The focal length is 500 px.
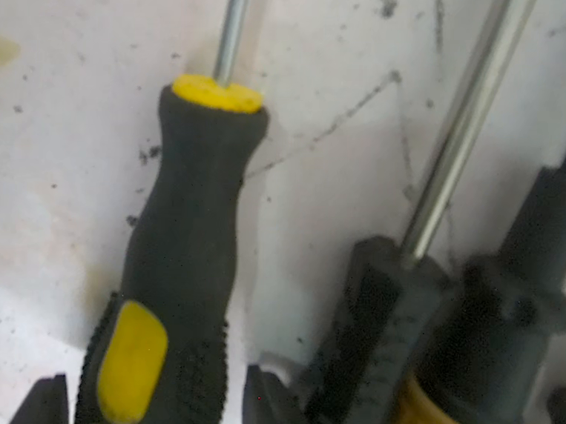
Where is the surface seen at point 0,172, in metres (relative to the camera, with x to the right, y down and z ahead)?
(-0.053, -0.006, 0.085)

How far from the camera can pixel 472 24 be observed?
8.8 cm

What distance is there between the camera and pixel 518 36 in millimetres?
88

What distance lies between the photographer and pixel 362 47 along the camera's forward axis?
0.086 meters

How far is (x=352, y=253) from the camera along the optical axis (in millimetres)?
95

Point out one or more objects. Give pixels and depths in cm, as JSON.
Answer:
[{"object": "black-and-yellow screwdriver", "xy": [176, 240], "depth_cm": 7.9}]

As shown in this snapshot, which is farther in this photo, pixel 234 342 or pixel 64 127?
pixel 234 342

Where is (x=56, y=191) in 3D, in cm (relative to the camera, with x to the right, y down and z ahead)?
(-4.3, -0.3, 8.9)

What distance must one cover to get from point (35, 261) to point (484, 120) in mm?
85

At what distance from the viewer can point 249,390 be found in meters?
0.097

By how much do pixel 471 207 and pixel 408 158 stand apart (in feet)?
0.049

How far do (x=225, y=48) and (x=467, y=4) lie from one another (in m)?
0.039

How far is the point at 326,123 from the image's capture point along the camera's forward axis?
0.298 feet

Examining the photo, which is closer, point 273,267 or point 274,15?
point 274,15

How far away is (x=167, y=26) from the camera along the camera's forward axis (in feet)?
0.259

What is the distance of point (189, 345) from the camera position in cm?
8.4

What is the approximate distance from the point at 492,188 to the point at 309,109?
35 mm
